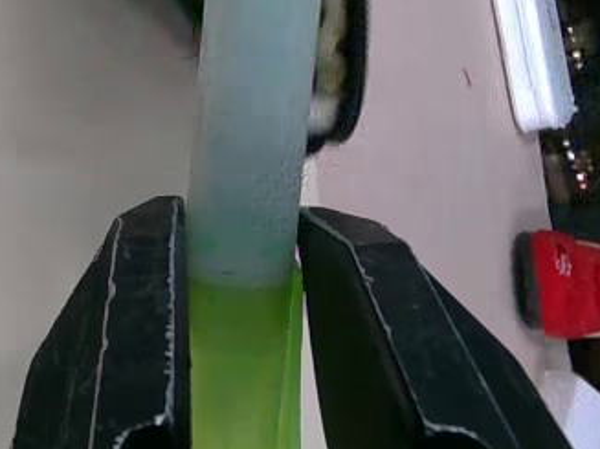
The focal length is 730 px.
- I'd like the distance from the camera to the spot at pixel (x=100, y=360). (Unit: metres) Leave out the unit.
= 0.064
- distance camera the spot at pixel (x=100, y=339)
(Unit: metres) Leave out the unit.
= 0.066
- Check whether the spot at pixel (x=514, y=105) lies at a greater depth than the spot at pixel (x=334, y=391). (Y/N)
= Y
- From this vantage point, how far off is the spot at pixel (x=575, y=312)? (Unit: metres) Leave out the unit.
= 0.561
